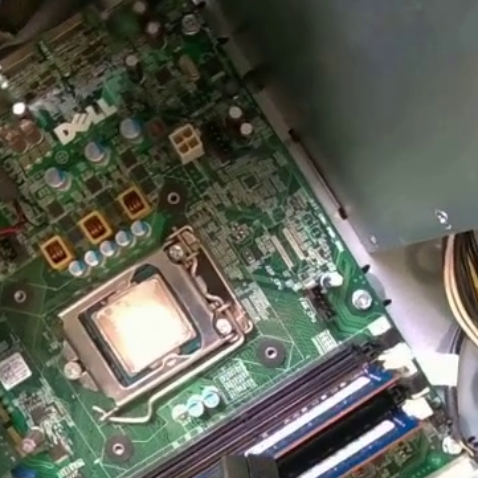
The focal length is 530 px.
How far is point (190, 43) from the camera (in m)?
0.212
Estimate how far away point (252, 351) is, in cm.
21.7
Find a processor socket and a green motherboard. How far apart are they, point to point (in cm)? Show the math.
Processor socket: at (167, 314), depth ≈ 21.1 cm
Green motherboard: at (66, 348), depth ≈ 21.4 cm
Gap across the image ≈ 4.4 cm
Depth gap = 21.4 - 21.1 = 0.3 cm
Distance = sqrt(gap across the image^2 + depth gap^2) = sqrt(4.4^2 + 0.3^2) = 4.4 cm
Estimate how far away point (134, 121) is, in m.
0.205
